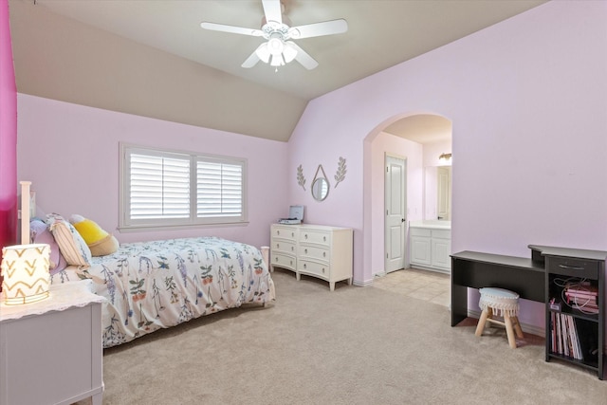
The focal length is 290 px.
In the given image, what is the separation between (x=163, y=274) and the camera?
107 inches

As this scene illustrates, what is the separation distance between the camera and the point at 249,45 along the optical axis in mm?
3299

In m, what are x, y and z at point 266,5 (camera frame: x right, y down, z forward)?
(-0.28, -1.50, 2.18)

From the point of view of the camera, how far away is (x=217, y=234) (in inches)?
186

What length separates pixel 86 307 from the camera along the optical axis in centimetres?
167

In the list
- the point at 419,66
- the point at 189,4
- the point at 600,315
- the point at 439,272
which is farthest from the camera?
the point at 439,272

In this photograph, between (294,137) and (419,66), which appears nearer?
(419,66)

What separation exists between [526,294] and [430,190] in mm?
3631

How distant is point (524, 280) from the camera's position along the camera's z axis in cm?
272

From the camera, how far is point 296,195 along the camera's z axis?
5.46 meters

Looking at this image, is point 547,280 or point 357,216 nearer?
point 547,280

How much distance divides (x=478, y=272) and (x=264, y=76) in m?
3.65

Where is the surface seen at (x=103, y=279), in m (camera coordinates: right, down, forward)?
(-1.64, 0.63, 2.37)

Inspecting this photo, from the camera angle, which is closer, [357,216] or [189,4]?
[189,4]

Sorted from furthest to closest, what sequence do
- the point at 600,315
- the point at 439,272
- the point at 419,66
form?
the point at 439,272, the point at 419,66, the point at 600,315

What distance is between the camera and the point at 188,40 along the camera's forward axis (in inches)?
126

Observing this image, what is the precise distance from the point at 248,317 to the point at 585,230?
10.6 ft

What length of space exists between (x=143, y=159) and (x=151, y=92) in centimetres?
90

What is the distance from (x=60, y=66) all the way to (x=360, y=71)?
3.54 metres

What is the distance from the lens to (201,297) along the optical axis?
9.54ft

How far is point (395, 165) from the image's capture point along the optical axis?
5.42 m

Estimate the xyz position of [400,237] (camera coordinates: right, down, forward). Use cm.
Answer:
(185, 67, 550)

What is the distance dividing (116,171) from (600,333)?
5.05 m
